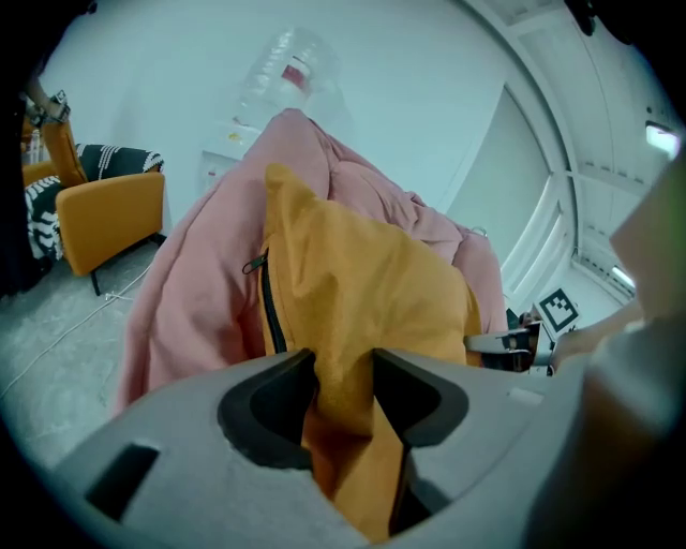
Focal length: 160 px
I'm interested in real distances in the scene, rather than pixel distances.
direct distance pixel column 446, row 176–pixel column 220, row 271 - 124.8 cm
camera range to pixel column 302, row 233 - 11.3 cm
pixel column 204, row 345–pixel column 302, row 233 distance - 11.0 cm
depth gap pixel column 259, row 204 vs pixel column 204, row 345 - 4.2 cm
